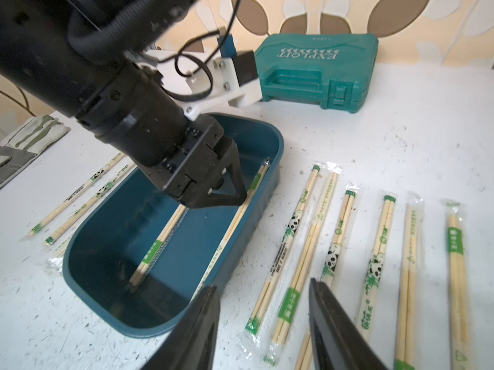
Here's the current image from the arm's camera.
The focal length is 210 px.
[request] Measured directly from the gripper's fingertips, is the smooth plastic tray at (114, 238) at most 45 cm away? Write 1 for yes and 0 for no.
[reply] 1
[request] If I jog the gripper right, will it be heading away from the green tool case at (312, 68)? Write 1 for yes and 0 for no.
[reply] 0
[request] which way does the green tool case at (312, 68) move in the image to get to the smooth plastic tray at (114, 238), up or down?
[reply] down
